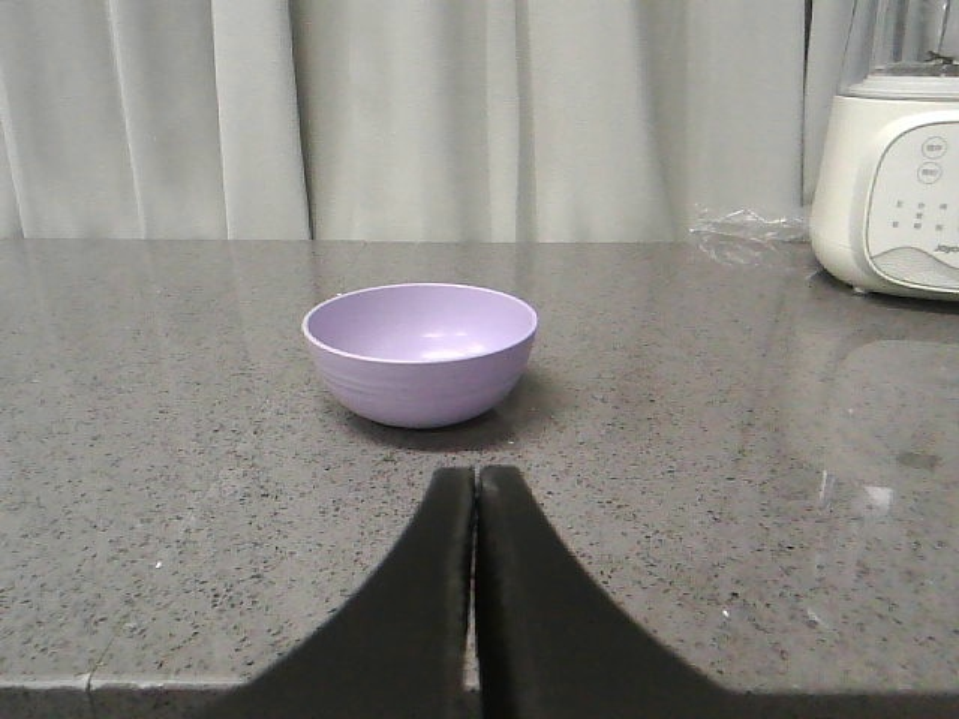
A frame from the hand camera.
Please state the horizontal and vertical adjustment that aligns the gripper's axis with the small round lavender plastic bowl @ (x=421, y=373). Move 2.5 centimeters to the left and 7.8 centimeters down.
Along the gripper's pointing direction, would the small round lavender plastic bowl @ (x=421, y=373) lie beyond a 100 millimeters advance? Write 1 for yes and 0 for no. 1
